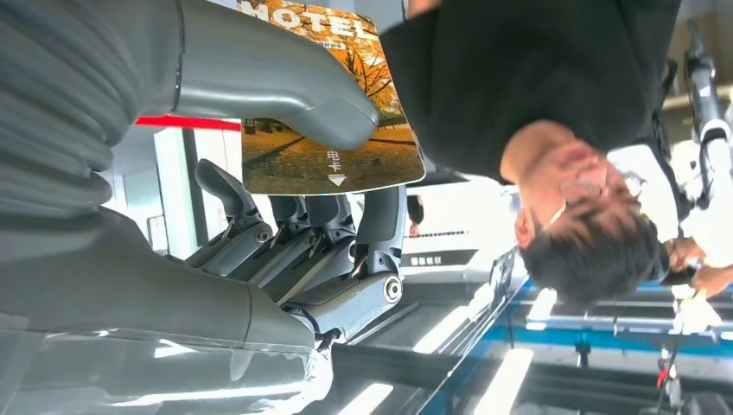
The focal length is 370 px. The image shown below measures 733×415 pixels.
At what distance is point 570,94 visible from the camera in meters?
0.543

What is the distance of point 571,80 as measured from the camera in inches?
21.25
